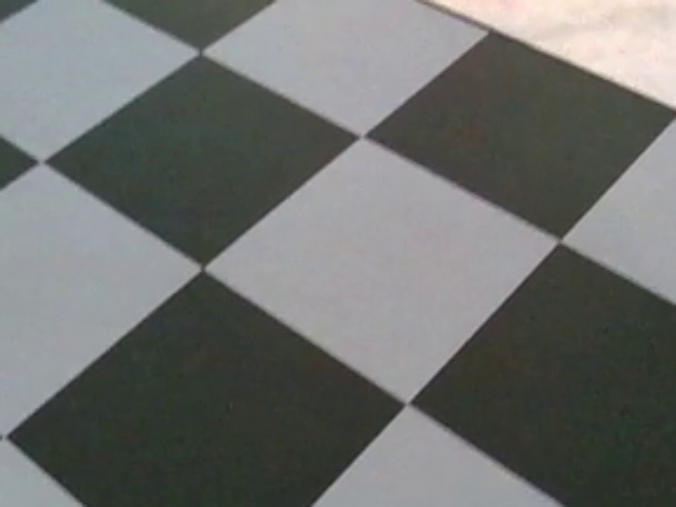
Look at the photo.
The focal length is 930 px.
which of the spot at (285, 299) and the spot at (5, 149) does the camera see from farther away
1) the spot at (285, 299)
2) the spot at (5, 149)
2
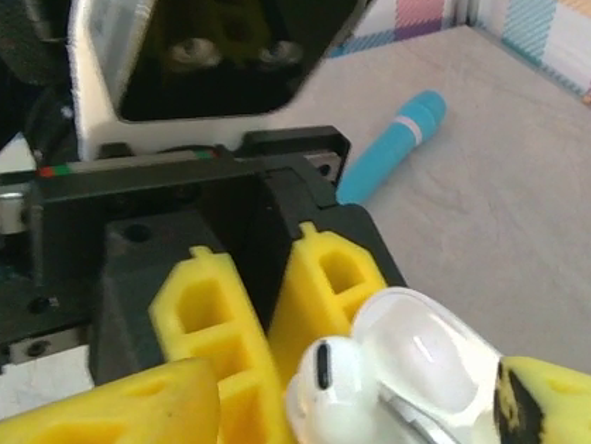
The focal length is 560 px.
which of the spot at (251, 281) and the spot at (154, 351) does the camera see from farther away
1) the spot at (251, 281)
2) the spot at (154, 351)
1
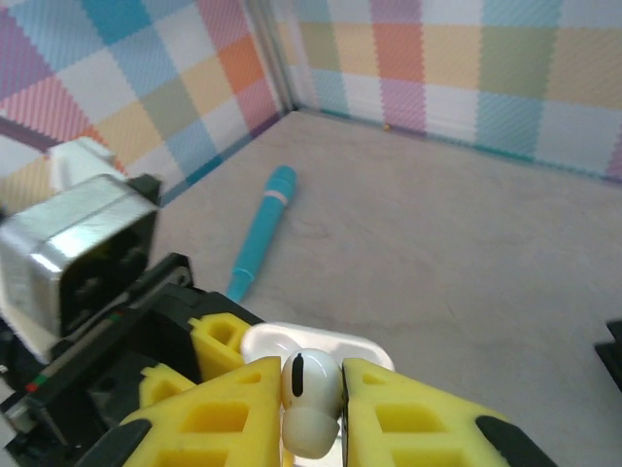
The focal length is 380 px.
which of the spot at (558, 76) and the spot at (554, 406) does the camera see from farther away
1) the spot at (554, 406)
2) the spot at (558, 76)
2
